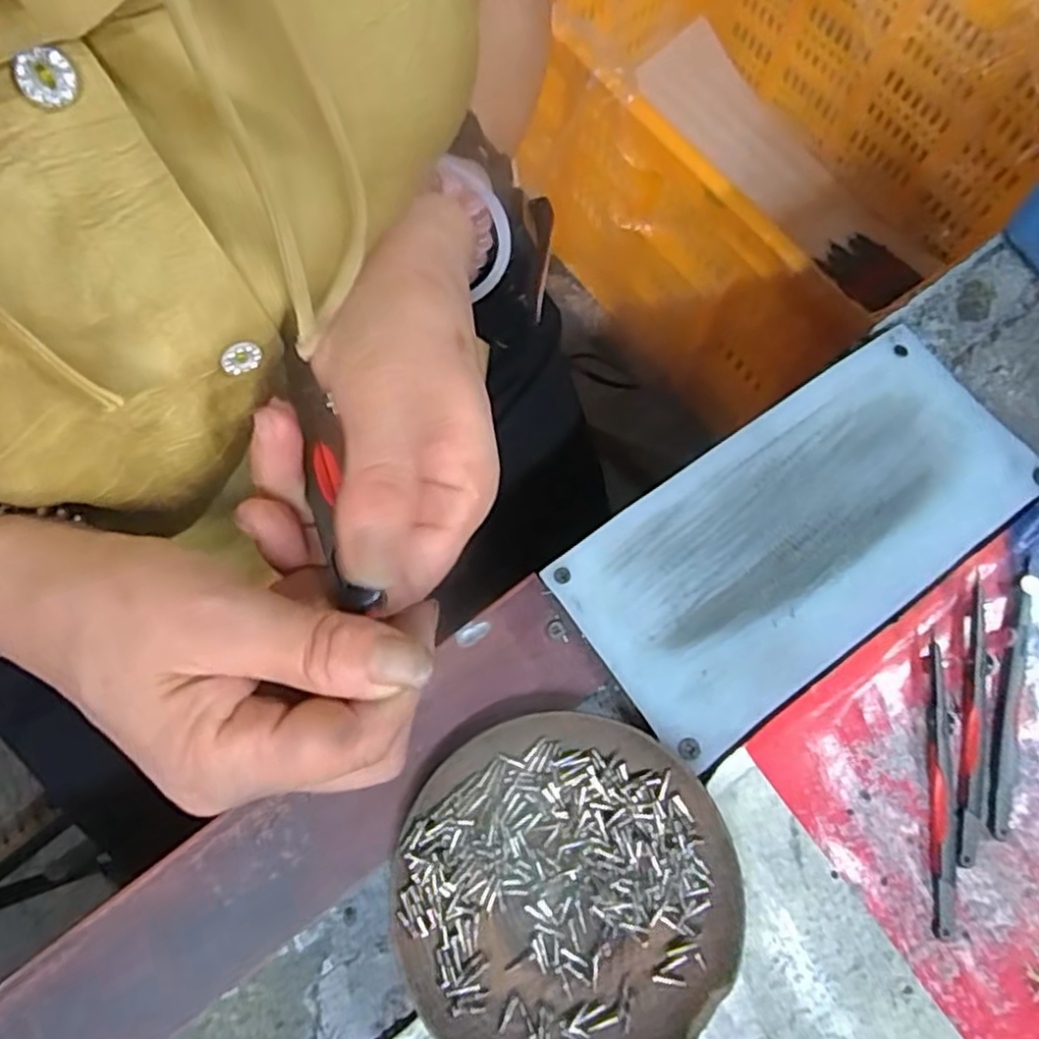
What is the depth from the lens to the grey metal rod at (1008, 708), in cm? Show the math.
Opposite edges: (1019, 577), (997, 840)
True size across the view ~ 10.2 cm
Apparent size = sqrt((1019 - 997)**2 + (840 - 577)**2) = 264 px
Focal length ~ 720 px
Depth = focal length * true size / apparent size = 720 * 10.2 / 264 = 27.8 cm
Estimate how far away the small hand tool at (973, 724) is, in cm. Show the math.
Opposite edges: (980, 582), (967, 867)
True size across the view ~ 10.9 cm
Apparent size = sqrt((980 - 967)**2 + (867 - 582)**2) = 285 px
Depth = focal length * true size / apparent size = 720 * 10.9 / 285 = 27.5 cm
